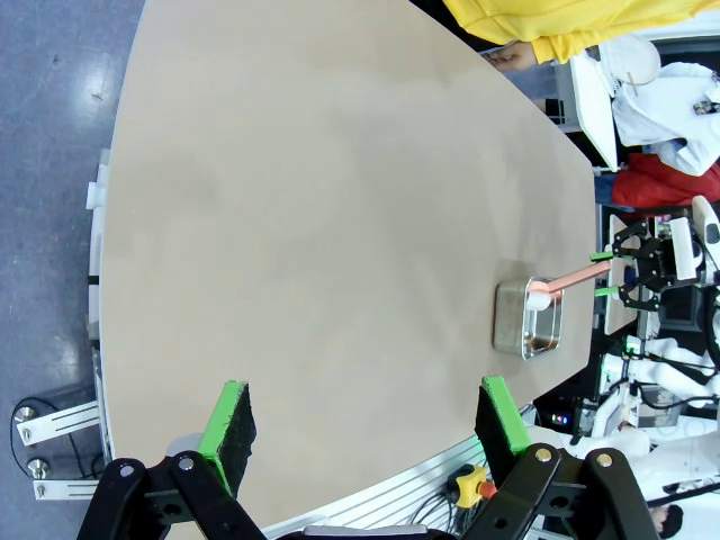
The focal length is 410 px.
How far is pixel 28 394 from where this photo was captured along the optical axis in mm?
776

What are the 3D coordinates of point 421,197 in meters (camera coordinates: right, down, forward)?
(0.073, -0.091, 0.463)

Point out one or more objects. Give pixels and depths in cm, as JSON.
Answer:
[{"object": "pan", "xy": [513, 326], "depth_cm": 56.8}, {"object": "table", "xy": [315, 201], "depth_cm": 36.0}]

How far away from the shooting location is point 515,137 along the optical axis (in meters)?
0.65

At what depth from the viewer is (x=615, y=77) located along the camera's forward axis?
1.33m

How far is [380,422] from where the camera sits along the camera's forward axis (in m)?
0.43

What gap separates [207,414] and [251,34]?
318mm

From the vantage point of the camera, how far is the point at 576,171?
0.92 m

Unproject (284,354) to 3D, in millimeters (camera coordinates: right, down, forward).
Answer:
(-64, 67, 341)

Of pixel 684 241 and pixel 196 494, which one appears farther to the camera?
pixel 684 241

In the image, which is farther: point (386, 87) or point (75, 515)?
point (75, 515)

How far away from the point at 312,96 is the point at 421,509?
0.78m

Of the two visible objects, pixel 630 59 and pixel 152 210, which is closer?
pixel 152 210

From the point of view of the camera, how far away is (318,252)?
36.4 centimetres

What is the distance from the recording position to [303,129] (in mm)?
346

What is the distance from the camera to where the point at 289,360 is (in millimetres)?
345

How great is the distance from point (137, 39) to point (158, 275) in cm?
17.8

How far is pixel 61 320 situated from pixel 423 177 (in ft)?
3.12
